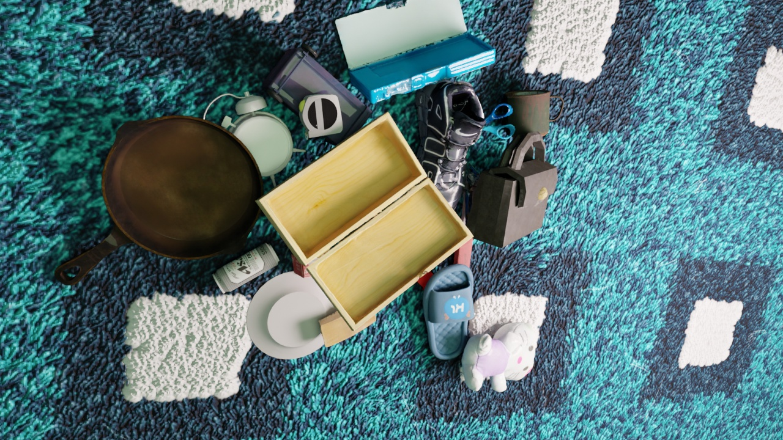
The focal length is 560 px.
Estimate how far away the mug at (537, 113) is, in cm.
107.5
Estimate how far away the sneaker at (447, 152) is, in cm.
97.3
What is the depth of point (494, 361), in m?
1.126
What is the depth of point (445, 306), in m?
1.071
